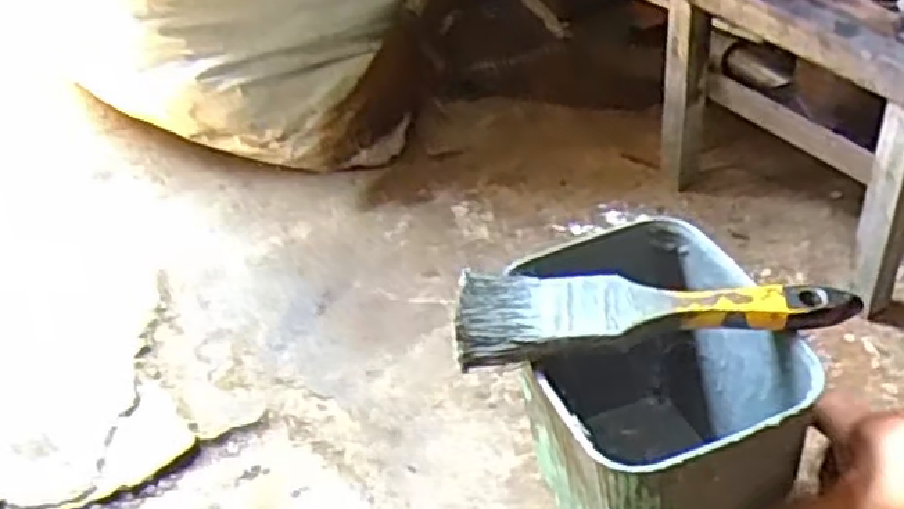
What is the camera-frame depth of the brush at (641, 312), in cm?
45.2
